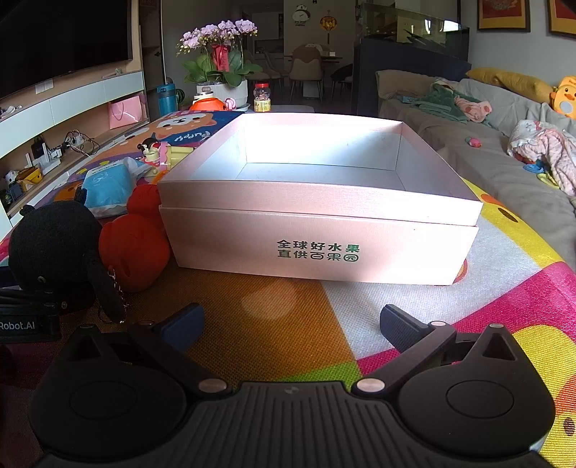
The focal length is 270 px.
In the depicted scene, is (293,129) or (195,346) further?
(293,129)

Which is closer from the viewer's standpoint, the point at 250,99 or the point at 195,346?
the point at 195,346

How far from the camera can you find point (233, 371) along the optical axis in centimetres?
12.6

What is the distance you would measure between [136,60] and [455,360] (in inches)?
112.31

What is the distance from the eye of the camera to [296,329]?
0.488 feet

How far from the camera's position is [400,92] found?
5.165 feet

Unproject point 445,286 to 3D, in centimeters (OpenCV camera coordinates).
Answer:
(11.0, 3.1, 16.9)

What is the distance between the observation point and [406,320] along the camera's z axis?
0.101 m

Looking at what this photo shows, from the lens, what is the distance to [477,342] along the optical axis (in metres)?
0.068

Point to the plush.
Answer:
(54, 245)

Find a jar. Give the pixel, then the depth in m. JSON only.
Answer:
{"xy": [262, 96], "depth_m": 1.158}

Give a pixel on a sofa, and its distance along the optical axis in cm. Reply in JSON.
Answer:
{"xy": [504, 119], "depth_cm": 105.7}

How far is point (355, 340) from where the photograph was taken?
14.1cm

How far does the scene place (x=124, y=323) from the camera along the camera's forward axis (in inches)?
5.69

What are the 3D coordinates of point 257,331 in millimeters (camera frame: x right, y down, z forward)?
(-20, 50, 147)

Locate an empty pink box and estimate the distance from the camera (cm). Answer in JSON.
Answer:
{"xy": [317, 252], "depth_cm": 16.1}

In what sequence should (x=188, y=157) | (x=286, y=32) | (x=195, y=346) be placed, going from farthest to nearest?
(x=286, y=32), (x=188, y=157), (x=195, y=346)

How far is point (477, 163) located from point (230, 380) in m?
0.889

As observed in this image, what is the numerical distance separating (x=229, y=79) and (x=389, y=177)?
1055 millimetres

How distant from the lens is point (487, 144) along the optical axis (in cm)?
82.4

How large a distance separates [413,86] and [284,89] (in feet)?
8.499
